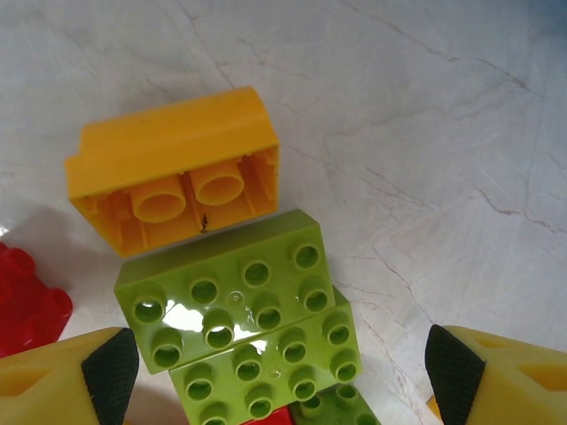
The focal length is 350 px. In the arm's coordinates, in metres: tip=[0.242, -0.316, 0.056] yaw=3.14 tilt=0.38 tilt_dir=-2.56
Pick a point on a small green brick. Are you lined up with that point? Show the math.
Small green brick: pixel (337, 406)
Going straight down, the gripper lands at: (264, 315)
Offset right in the picture ≈ 0.033 m
Offset up in the picture ≈ -0.054 m
Picture right, in the arm's axes = (cos(yaw), sin(yaw)) = (cos(3.14), sin(3.14)) = (-1.000, 0.002)
Picture up, in the arm's axes = (-sin(yaw), cos(yaw)) = (-0.002, -1.000)
Move = offset right · picture right + offset up · picture up = 0.033 · (-1.000, 0.002) + (-0.054) · (-0.002, -1.000) = (-0.033, 0.054) m
Goal = tip + move = (0.242, -0.316) + (-0.033, 0.054) = (0.209, -0.262) m
Length of the move = √((-0.033)² + 0.054²) = 0.063 m
Lined up (within 0.02 m)? 0.063 ≥ 0.02, so no
